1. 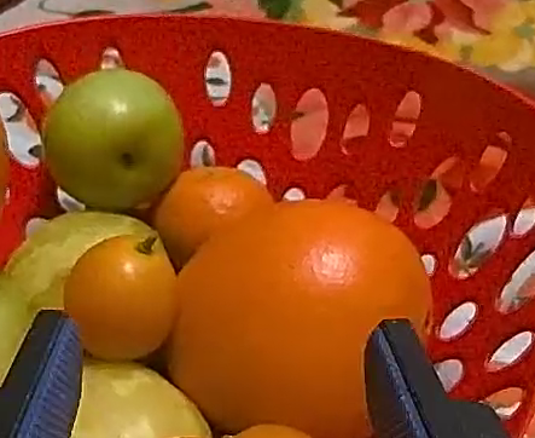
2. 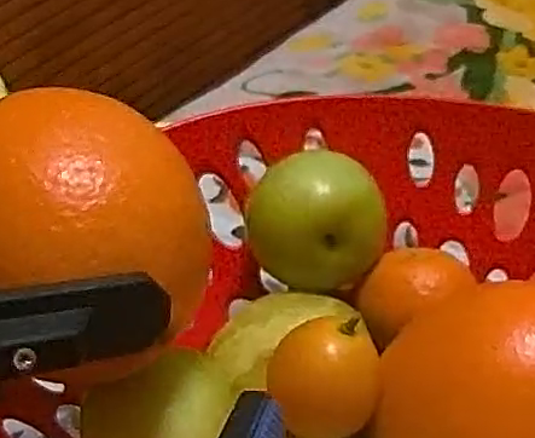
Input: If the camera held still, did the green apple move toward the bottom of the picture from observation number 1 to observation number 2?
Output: yes
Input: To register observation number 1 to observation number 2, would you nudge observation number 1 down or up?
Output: down
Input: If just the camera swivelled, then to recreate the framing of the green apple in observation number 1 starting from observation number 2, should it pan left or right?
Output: right
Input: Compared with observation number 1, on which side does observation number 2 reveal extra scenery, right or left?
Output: left
